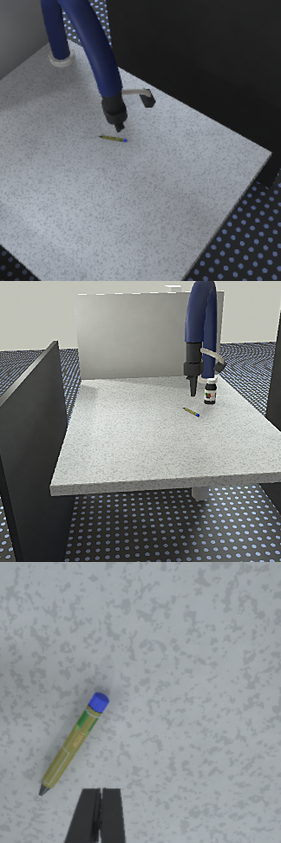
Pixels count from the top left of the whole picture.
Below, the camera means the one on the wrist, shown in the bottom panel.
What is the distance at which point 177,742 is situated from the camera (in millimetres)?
196

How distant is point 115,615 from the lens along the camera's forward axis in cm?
16.7

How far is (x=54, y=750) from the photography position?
0.636 ft

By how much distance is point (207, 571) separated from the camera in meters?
0.16

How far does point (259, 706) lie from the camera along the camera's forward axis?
18.9 cm

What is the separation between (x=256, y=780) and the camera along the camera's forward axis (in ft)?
0.69

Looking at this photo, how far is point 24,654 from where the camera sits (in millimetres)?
172
